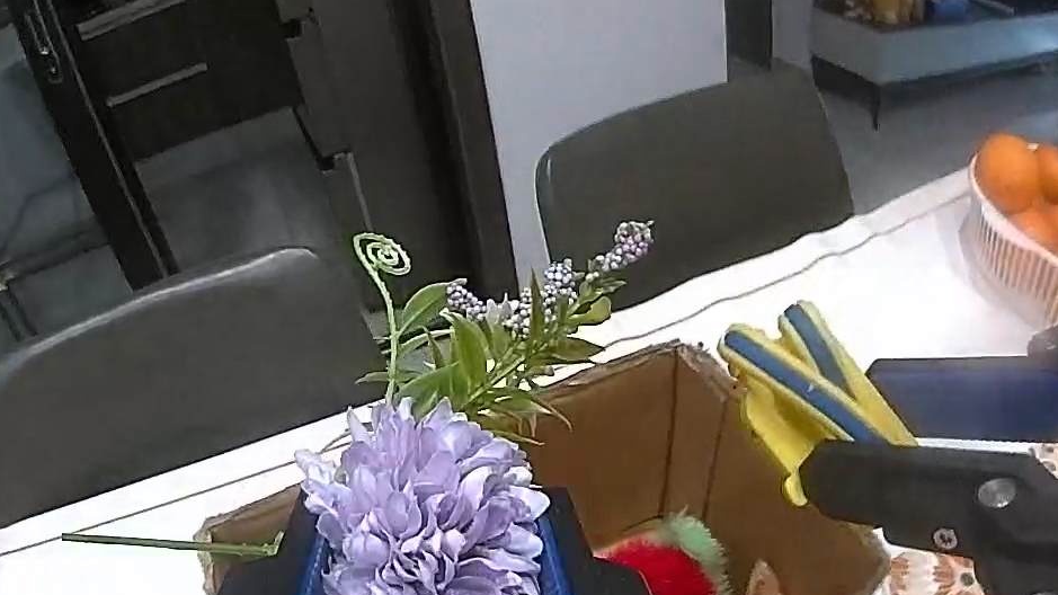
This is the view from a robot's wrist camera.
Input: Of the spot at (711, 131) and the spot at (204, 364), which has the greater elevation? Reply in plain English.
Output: The spot at (711, 131) is higher.
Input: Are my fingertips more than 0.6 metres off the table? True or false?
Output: false
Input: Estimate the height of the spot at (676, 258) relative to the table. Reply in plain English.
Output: Its height is 0.000 metres.
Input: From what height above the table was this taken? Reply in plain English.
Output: The camera is at 0.363 metres.
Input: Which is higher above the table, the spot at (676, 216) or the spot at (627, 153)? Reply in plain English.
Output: The spot at (627, 153) is higher.
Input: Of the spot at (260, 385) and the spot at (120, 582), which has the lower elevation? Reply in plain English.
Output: It's the spot at (120, 582).
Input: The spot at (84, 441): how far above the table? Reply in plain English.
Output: Its height is 0.035 metres.
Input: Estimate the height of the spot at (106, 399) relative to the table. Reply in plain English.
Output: Its height is 0.058 metres.
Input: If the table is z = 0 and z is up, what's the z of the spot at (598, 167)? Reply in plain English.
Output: It's 0.086 metres up.
